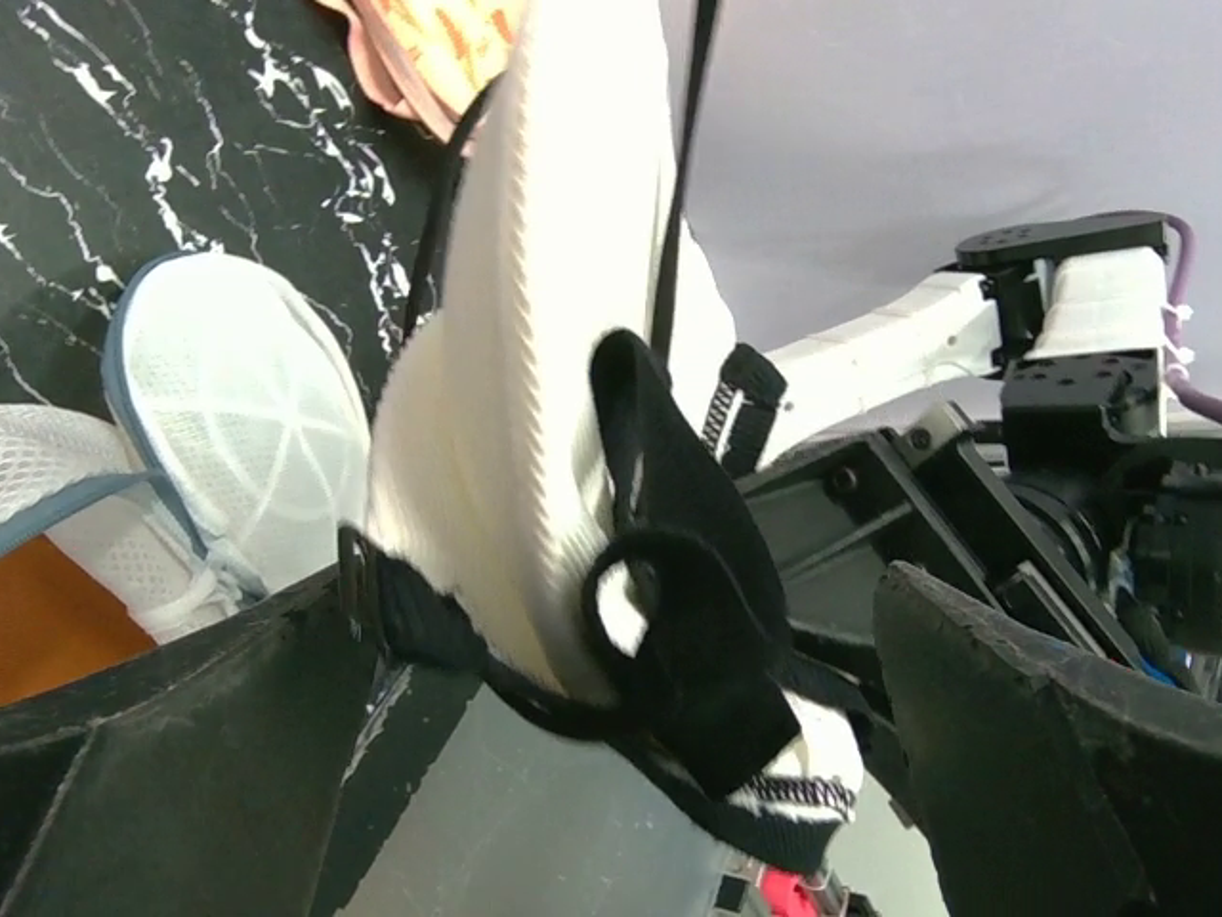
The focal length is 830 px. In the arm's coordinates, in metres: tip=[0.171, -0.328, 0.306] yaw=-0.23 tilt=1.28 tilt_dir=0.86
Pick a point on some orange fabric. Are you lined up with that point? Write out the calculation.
Orange fabric: pixel (25, 629)
Where the gripper would land if lowered vertically: (93, 567)
Offset right in the image ≈ 0.005 m (measured in the arm's xy plane; from this camera angle, the point appears left of the landing spot)
Offset up in the image ≈ -0.021 m
Image right, in the arm's axes = (cos(yaw), sin(yaw)) = (cos(-0.23), sin(-0.23)) = (0.974, -0.228)
Image up, in the arm's axes = (-sin(yaw), cos(yaw)) = (0.228, 0.974)
Move = offset right × image right + offset up × image up = 0.005 × (0.974, -0.228) + (-0.021) × (0.228, 0.974) = (0.000, -0.022) m
Goal = tip + move = (0.171, -0.328) + (0.000, -0.022) = (0.171, -0.350) m
Length of the move = √(0.000² + (-0.022)²) = 0.022 m
Lined up (within 0.02 m)? 0.022 ≥ 0.02, so no
